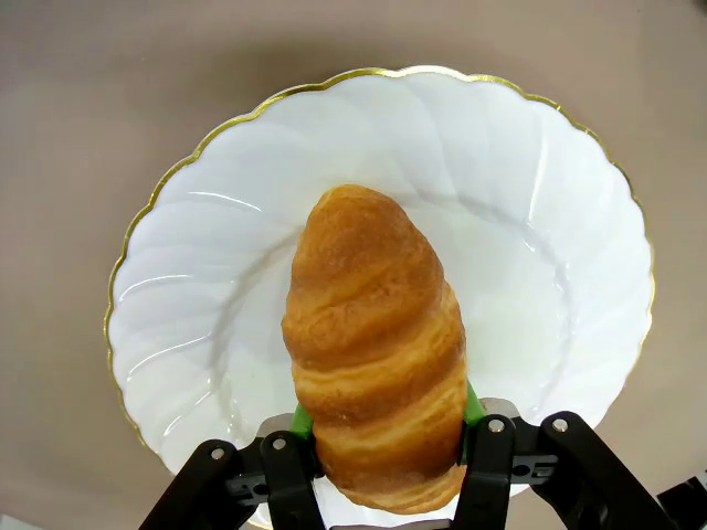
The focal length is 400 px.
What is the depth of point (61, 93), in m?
0.10
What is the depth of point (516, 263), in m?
0.13
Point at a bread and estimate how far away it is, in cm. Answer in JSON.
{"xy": [376, 342], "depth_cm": 9.8}
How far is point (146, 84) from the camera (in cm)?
10.0
